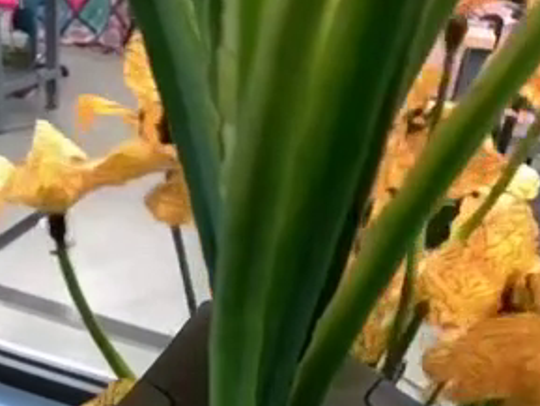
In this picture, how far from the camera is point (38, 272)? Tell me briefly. Measured from the camera, point (38, 272) is 2.12 m away.
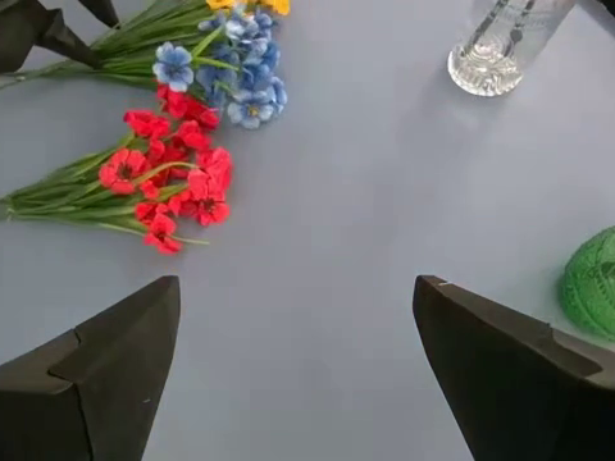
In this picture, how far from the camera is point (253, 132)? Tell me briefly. Measured from the camera, point (253, 132) is 0.36 m away.
